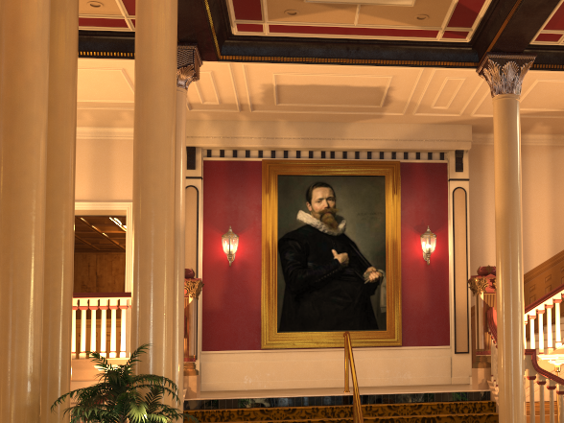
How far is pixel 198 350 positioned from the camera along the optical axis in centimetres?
1498

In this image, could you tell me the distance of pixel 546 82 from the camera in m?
13.0

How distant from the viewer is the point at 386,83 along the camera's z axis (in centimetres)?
1328

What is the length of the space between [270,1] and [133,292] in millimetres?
4472

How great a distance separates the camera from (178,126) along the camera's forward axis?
35.3ft

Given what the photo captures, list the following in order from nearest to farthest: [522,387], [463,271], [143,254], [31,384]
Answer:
[31,384], [143,254], [522,387], [463,271]

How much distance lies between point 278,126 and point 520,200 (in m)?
5.93

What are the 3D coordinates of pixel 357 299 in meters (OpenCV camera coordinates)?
(1.40, 1.61, 15.17)

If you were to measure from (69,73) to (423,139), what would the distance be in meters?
8.89

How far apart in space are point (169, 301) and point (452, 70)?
703 cm

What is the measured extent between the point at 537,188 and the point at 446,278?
102 inches

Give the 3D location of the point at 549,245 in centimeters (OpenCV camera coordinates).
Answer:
(514, 61, 1555)

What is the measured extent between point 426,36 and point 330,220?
509cm

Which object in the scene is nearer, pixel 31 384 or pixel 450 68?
pixel 31 384

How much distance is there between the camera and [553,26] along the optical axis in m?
10.6

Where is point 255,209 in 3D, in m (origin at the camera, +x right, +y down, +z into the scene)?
(-0.45, -0.02, 15.53)

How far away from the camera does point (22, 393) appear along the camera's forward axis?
20.5 feet

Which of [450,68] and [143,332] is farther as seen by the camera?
[450,68]

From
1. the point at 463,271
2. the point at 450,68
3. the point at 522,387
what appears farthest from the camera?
the point at 463,271

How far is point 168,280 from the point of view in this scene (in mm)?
7237

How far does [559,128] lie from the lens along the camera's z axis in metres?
15.4

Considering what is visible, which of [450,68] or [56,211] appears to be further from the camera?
[450,68]

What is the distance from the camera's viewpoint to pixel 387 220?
50.6 feet
